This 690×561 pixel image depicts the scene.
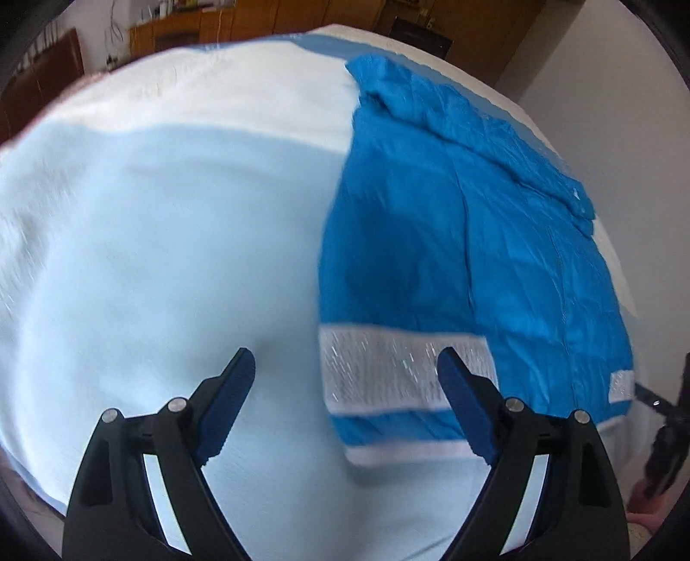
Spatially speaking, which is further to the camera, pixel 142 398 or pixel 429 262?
pixel 429 262

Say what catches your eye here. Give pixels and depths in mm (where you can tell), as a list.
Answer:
- bed (142, 242): 129 mm
- jacket (466, 242): 191 mm
- silvery reflective band (400, 367)

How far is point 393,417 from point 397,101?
302 mm

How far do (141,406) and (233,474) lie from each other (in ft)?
0.186

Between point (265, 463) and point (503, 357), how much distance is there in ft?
0.520

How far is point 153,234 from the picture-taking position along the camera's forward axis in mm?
133

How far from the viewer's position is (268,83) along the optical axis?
0.250m

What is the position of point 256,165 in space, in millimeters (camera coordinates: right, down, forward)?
(-68, -89, 178)

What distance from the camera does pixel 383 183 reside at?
0.627ft

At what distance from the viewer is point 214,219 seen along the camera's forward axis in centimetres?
14.9

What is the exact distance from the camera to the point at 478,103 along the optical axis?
508 mm

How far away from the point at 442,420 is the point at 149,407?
15.4cm

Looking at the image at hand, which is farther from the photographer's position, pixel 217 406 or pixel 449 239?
pixel 449 239

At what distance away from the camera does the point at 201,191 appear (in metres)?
0.155

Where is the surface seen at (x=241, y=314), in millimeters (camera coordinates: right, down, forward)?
(-54, 16, 129)

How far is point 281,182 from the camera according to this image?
0.176m

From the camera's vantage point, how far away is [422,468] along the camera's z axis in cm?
11.3

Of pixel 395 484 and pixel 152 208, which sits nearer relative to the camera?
pixel 395 484
